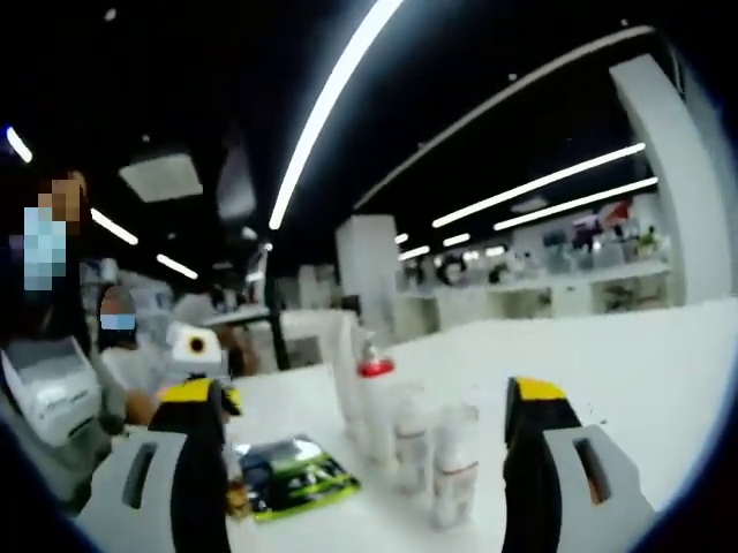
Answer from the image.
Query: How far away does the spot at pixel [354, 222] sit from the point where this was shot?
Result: 4.816 metres
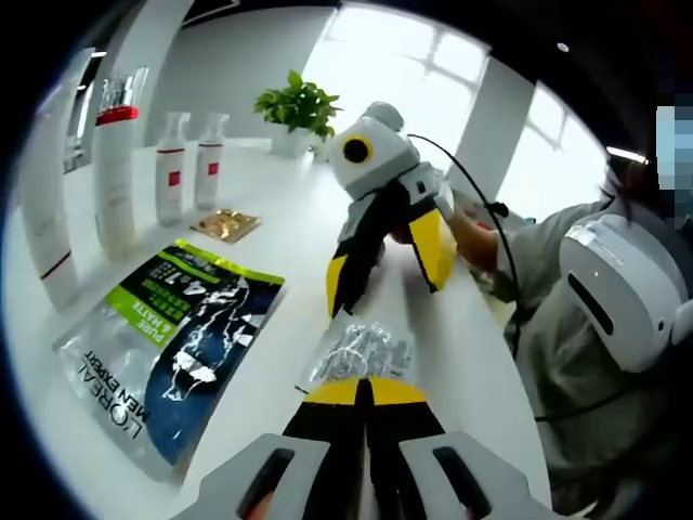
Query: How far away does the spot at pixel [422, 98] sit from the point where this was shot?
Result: 1.780 metres
